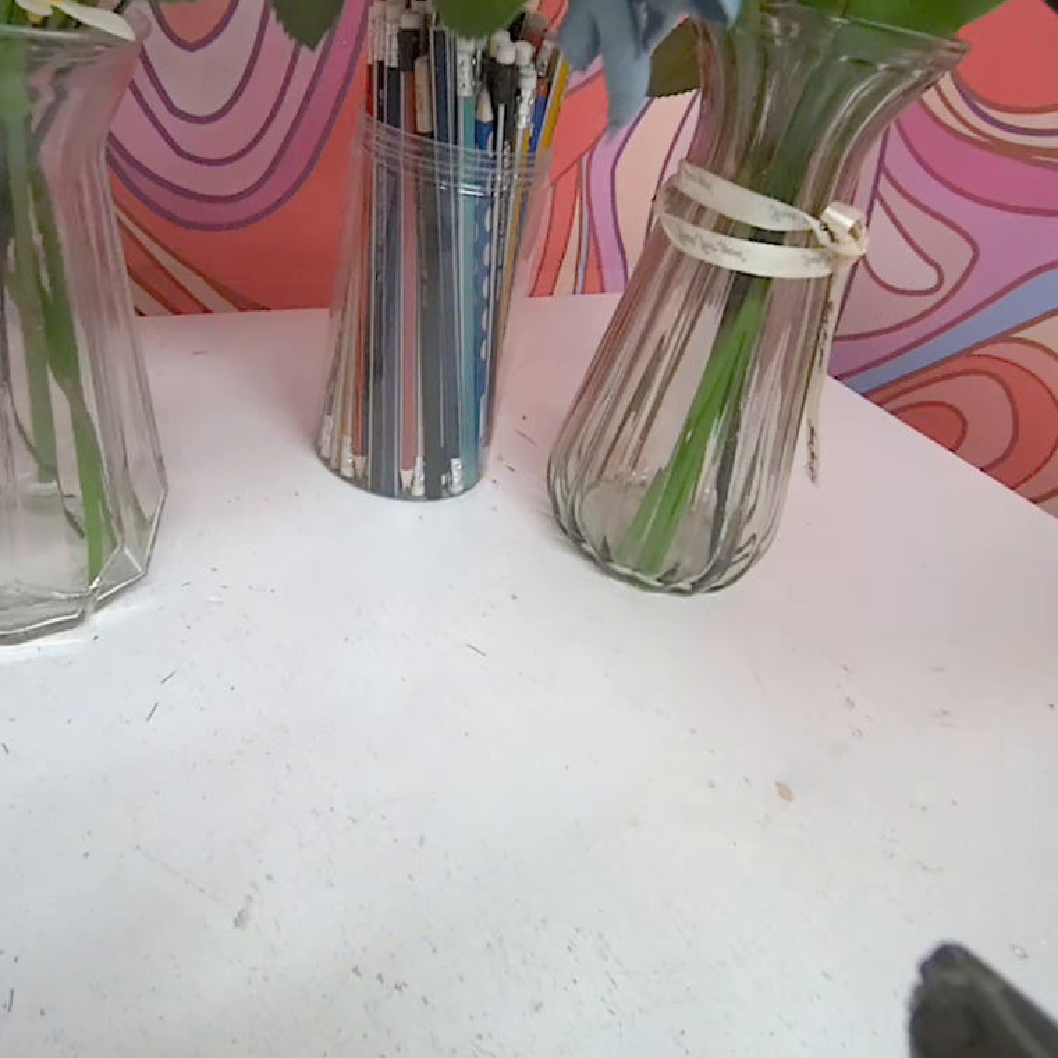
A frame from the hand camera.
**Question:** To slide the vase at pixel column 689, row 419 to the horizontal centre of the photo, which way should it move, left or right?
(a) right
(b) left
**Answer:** (b) left

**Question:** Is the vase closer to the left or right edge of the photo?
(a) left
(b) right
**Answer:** (b) right

